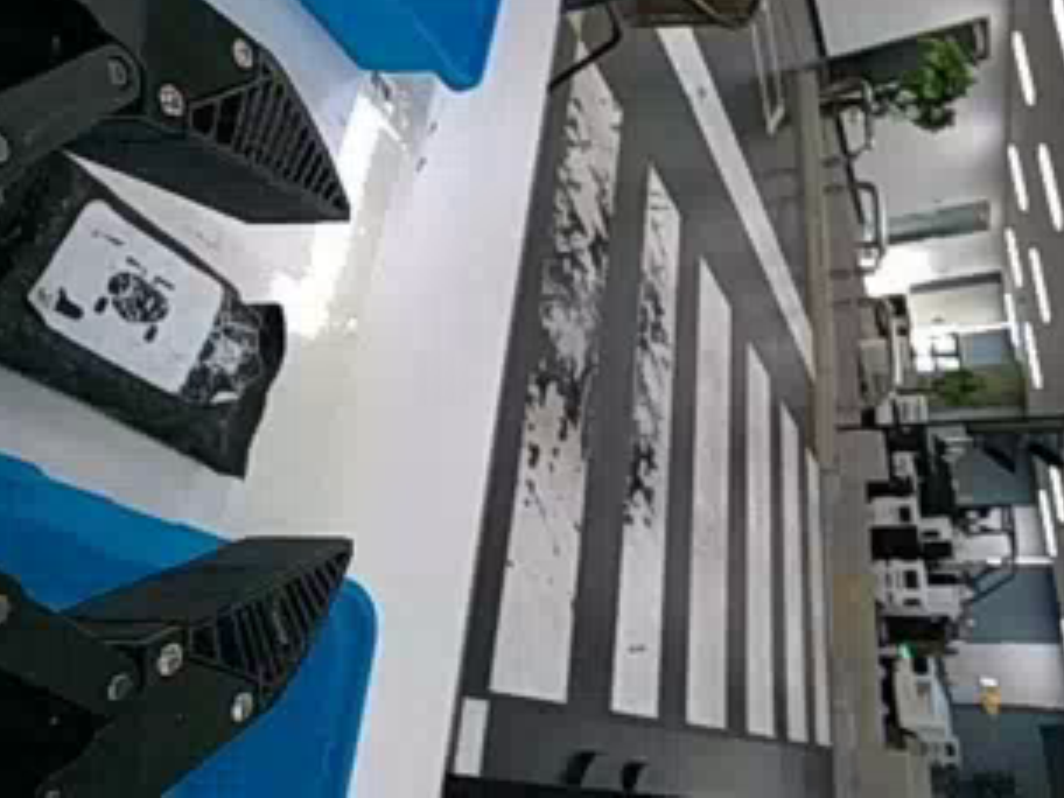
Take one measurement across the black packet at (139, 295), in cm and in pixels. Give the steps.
Actual span ≈ 7.7 cm
Edge pixels: (87, 401), (168, 238)
Span in the image = sqrt((168 - 87)^2 + (401 - 238)^2) = 182 px
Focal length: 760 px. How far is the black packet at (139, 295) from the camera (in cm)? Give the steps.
Distance from the camera = focal length * actual span / span in the image = 760 * 7.7 / 182 = 32.2 cm
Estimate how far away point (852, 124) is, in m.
9.219
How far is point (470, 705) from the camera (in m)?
1.759
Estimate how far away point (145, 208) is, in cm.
35.2
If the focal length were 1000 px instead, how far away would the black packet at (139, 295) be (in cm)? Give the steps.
Distance from the camera = focal length * actual span / span in the image = 1000 * 7.7 / 182 = 42.3 cm
